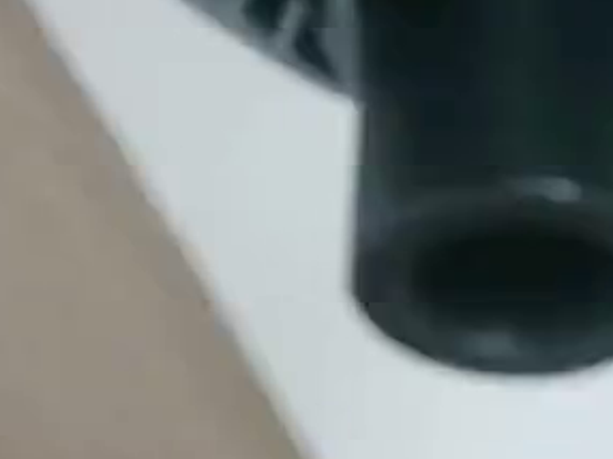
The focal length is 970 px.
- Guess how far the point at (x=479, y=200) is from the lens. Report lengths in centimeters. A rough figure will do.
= 10
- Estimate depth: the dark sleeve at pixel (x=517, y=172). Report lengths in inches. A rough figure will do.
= 4
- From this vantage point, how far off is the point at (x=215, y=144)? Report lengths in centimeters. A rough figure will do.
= 23
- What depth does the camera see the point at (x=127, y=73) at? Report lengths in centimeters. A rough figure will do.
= 22
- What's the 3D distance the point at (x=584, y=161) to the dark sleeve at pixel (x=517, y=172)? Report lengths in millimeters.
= 7
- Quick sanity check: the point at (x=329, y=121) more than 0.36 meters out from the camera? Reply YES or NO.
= NO
